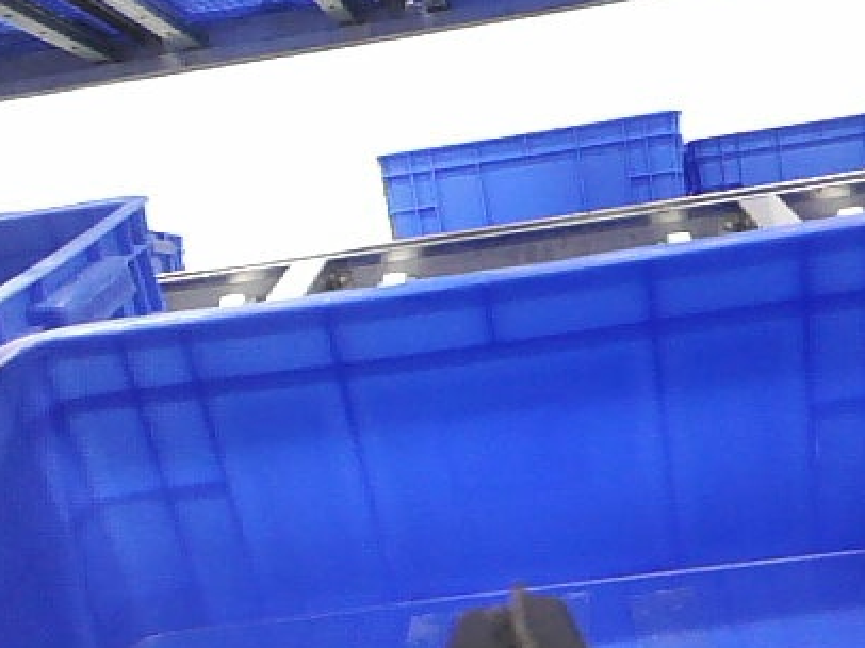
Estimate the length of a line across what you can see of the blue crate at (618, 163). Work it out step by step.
Physical span ≈ 40.3 cm
Edges: (387, 197), (682, 153)
Span in pixels = √((682 − 387)² + (197 − 153)²) = 298 px
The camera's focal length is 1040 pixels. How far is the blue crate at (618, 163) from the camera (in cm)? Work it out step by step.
Distance = focal length × physical span / span in pixels = 1040 × 40.3 / 298 = 140.6 cm
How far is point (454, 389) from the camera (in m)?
0.46
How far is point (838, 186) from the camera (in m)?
1.06
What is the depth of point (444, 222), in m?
1.43
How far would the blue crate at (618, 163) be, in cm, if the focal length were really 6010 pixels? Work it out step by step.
Distance = focal length × physical span / span in pixels = 6010 × 40.3 / 298 = 812.8 cm
